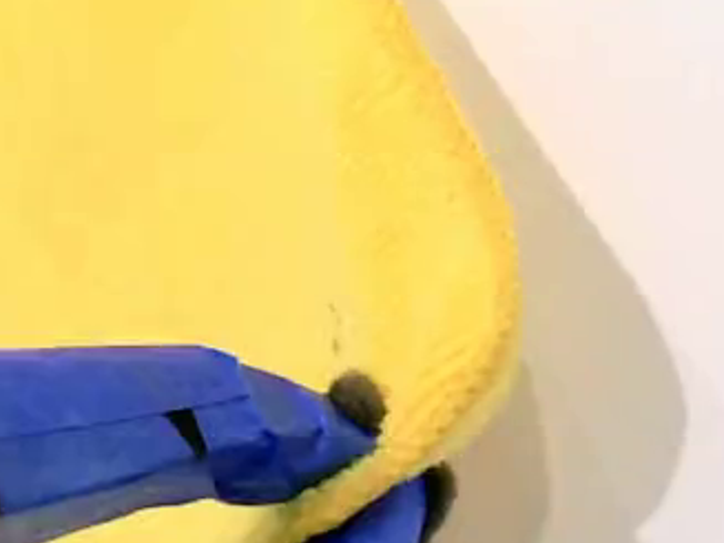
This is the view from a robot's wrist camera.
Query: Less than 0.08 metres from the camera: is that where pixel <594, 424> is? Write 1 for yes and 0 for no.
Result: 0
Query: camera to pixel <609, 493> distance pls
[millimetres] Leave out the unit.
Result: 164
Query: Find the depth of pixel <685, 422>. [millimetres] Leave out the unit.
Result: 155
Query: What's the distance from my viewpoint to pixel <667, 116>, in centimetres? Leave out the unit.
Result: 15.7
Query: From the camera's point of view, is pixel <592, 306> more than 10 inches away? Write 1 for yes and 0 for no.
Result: 0
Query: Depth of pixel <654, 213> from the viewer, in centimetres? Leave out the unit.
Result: 15.8
